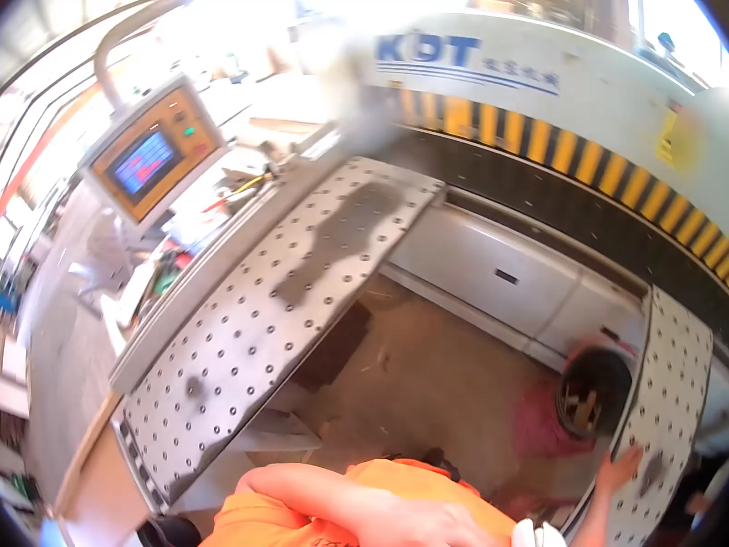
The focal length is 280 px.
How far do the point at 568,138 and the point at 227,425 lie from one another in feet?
4.339

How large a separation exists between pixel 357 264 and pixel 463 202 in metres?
0.427

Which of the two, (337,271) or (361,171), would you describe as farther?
(361,171)

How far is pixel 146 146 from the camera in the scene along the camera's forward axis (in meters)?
0.527

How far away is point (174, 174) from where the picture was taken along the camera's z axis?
0.624m

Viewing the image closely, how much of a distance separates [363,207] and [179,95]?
2.211 ft

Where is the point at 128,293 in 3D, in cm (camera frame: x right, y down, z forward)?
(-110.6, 10.5, 96.2)

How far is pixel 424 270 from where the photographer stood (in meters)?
1.300

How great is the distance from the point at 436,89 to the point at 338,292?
0.805 m

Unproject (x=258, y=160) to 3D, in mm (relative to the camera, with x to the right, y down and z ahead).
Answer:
(-644, -686, 1521)

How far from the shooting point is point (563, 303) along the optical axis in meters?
0.799

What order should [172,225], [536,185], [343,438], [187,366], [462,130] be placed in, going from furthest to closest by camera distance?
1. [343,438]
2. [172,225]
3. [462,130]
4. [536,185]
5. [187,366]

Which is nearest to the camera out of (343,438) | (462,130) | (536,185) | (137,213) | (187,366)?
(137,213)

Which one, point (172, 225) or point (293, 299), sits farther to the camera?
point (172, 225)

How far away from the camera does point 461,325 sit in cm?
135.0

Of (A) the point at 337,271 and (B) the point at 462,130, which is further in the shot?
(B) the point at 462,130

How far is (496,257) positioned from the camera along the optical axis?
92.7cm

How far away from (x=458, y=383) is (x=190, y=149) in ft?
4.824

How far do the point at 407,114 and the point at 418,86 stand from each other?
0.186m

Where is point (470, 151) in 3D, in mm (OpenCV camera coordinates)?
(444, -502, 1020)

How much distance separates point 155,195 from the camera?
0.602 meters

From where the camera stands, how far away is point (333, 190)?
0.956 meters

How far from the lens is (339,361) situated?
1.541 metres
